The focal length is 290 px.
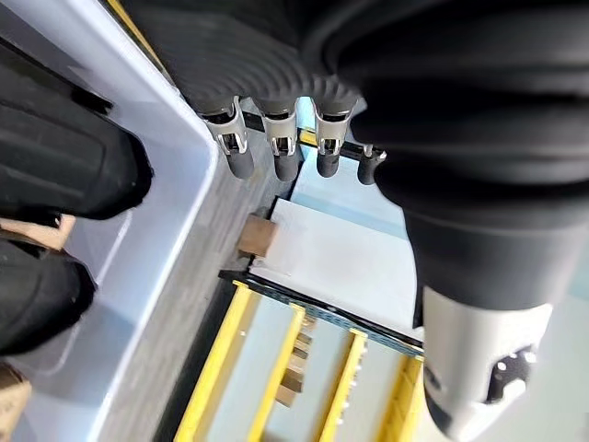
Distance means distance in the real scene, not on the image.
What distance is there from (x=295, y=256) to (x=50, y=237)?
1.113 m

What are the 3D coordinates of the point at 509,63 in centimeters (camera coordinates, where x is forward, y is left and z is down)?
(4.0, -2.9, -2.4)

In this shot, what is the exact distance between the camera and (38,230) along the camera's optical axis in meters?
0.272

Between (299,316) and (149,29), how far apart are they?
1.140m

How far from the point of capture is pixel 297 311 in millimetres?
1164

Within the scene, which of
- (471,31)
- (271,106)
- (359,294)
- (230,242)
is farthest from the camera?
(359,294)

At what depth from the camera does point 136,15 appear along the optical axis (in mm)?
68

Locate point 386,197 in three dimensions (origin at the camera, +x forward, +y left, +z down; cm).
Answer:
(6.9, -2.1, -1.0)

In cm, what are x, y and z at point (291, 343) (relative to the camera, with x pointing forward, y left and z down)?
(112.8, 3.4, 41.9)

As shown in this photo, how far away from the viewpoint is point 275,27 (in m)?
0.063

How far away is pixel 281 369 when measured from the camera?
3.639 ft

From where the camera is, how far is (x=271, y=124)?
5.98 inches

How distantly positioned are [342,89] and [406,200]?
0.049 meters

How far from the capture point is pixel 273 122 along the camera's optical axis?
5.89 inches

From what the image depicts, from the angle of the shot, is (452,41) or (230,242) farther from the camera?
(230,242)

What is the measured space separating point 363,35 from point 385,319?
137.4 centimetres

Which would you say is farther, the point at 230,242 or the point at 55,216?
the point at 230,242

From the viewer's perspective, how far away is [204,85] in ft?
0.307

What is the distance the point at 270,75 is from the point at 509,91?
6.0 centimetres

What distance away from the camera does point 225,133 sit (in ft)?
0.461

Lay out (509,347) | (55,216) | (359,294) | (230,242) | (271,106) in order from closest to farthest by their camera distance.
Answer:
(509,347)
(271,106)
(55,216)
(230,242)
(359,294)

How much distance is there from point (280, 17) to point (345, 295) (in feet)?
4.350

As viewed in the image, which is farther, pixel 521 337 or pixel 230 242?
pixel 230 242
